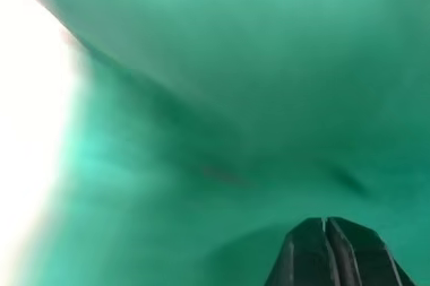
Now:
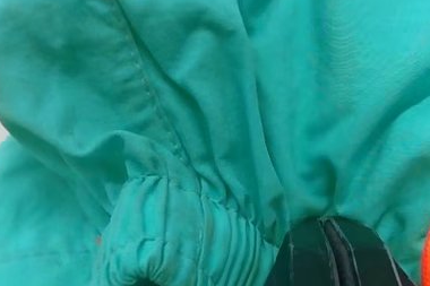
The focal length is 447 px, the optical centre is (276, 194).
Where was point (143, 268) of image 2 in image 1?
out of view
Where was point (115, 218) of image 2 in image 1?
out of view
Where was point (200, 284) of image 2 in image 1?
out of view
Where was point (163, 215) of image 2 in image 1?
out of view
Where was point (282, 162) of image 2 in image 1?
out of view
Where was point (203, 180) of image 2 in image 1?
out of view
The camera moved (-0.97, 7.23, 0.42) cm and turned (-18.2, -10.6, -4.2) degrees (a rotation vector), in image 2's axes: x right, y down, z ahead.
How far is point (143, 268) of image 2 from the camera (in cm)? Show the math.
Same point in image 1: out of view, so can't triangulate
Depth by eye ≈ 7.4 cm
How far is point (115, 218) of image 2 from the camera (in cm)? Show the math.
Same point in image 1: out of view, so can't triangulate
Depth by eye ≈ 8.3 cm
